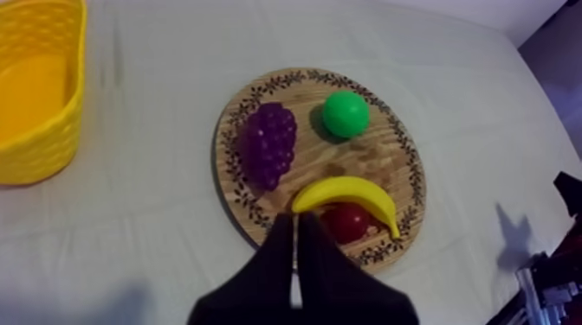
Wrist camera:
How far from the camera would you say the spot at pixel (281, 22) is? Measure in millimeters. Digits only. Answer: 598
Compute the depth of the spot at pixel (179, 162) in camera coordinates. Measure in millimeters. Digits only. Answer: 411
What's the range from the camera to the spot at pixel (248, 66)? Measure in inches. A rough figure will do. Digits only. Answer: 20
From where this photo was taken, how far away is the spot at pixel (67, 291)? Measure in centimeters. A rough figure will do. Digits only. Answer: 29
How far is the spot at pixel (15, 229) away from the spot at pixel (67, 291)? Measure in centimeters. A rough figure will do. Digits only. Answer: 10
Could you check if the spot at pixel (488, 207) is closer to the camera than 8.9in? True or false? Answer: False
